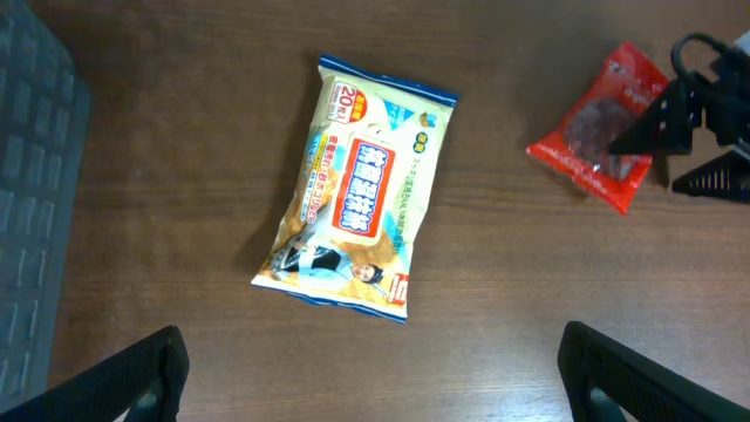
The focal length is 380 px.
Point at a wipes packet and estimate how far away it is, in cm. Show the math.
Pixel: (336, 264)
Edges: (327, 304), (396, 79)
Apparent size = sqrt((396 - 327)**2 + (304 - 79)**2) = 235 px
Actual size ~ 21.8 cm
Distance from the camera = focal length * actual size / apparent size = 380 * 21.8 / 235 = 35.3 cm
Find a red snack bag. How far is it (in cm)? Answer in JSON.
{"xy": [631, 82], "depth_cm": 39.6}
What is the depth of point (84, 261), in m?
0.328
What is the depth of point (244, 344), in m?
0.337
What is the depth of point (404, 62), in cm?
39.8
